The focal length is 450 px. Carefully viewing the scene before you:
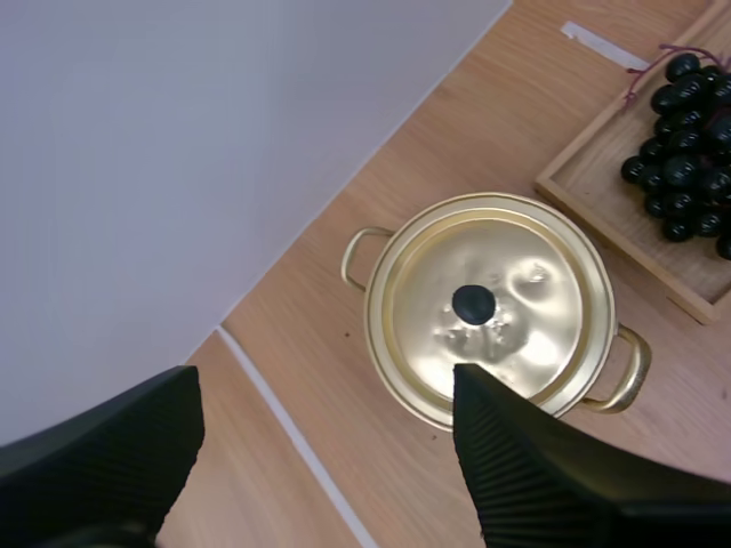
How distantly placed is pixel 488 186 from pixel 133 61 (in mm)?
285

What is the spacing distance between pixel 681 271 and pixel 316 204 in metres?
0.32

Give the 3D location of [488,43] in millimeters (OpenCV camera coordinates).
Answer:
(113, -215, 425)

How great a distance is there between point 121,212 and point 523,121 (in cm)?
33.5

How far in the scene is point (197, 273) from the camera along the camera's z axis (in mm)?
408

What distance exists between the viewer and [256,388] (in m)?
0.45

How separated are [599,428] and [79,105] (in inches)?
15.62

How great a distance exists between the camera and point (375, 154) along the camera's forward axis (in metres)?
0.45

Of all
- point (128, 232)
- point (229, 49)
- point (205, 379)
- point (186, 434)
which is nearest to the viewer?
point (186, 434)

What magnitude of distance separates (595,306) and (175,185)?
29.9cm

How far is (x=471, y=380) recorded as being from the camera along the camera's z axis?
0.10m

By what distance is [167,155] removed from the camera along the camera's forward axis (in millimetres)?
300

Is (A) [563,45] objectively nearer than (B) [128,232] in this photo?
No

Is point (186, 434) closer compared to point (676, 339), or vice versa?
point (186, 434)

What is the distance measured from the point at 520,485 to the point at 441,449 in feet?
1.05

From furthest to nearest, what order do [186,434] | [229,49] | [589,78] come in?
1. [589,78]
2. [229,49]
3. [186,434]

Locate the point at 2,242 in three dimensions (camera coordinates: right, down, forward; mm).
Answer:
(-221, -15, 265)

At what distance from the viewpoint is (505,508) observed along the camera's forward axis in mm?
80

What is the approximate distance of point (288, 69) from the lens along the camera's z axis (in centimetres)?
31.6

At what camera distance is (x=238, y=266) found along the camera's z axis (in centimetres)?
44.0

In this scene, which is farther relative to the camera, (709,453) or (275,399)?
(275,399)

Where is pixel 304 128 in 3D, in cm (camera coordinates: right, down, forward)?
(-5.5, -11.5, 36.8)

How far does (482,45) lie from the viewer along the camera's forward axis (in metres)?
0.43
